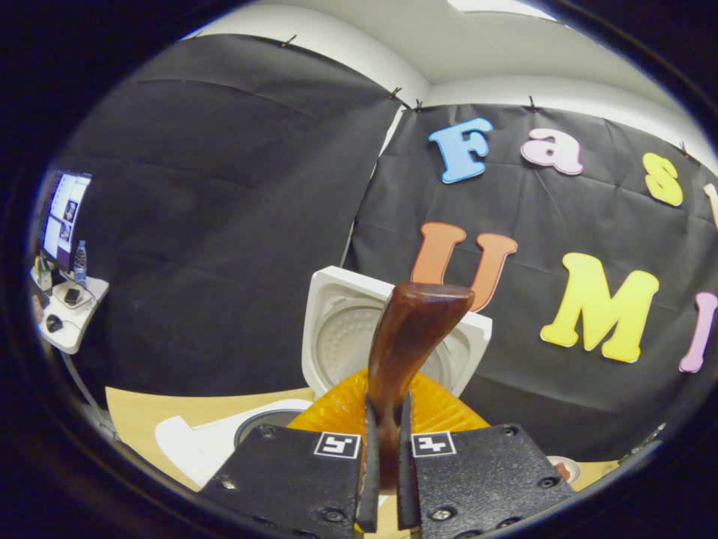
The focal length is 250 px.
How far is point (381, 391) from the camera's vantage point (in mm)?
94

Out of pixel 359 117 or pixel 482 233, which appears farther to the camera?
pixel 359 117

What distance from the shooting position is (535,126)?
0.562 metres

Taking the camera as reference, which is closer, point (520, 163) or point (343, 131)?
point (520, 163)

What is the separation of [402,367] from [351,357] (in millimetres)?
244

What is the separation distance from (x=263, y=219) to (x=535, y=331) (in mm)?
1048

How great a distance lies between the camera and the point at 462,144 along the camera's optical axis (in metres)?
0.705

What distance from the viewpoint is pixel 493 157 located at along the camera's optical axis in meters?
0.648

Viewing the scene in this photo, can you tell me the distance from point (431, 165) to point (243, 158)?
0.739 meters

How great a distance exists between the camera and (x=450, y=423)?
75 millimetres

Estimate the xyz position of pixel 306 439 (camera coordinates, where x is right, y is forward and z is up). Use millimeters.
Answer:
(-21, 64, -69)

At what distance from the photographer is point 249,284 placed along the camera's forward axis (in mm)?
892

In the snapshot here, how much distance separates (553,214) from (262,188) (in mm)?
1060

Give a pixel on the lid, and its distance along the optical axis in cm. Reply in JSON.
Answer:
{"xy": [347, 336], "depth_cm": 31.1}

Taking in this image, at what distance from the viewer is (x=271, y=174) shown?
86.4 cm

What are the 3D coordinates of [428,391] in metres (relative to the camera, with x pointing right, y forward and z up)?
(0.035, 0.106, -0.072)

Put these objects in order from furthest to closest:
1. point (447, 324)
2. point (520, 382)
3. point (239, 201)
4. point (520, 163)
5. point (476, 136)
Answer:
point (239, 201)
point (476, 136)
point (520, 163)
point (520, 382)
point (447, 324)

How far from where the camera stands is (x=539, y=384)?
451mm
